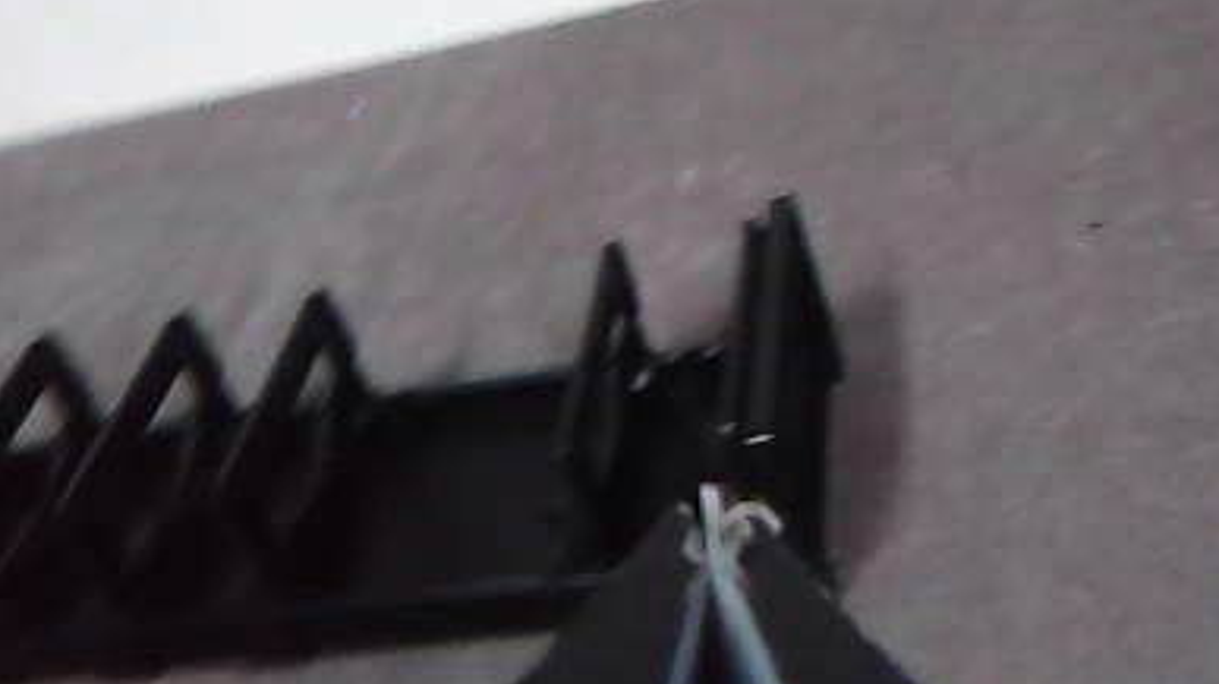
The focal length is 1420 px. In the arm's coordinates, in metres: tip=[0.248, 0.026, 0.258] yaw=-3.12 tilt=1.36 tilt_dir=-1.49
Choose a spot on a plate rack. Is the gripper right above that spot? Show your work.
Plate rack: at (294, 458)
Going straight down, the gripper lands: below the image
Error right in the image ≈ -0.214 m
Error up in the image ≈ 0.296 m
Image right, in the arm's axes = (cos(yaw), sin(yaw)) = (cos(-3.12), sin(-3.12)) = (-1.000, -0.022)
Image up, in the arm's axes = (-sin(yaw), cos(yaw)) = (0.022, -1.000)
Move = error right · image right + error up · image up = -0.214 · (-1.000, -0.022) + 0.296 · (0.022, -1.000) = (0.221, -0.291) m
Target = tip + move = (0.248, 0.026) + (0.221, -0.291) = (0.469, -0.265) m
Length of the move = √(0.221² + (-0.291)²) = 0.365 m
Lined up (within 0.02 m)? 0.365 ≥ 0.02, so no
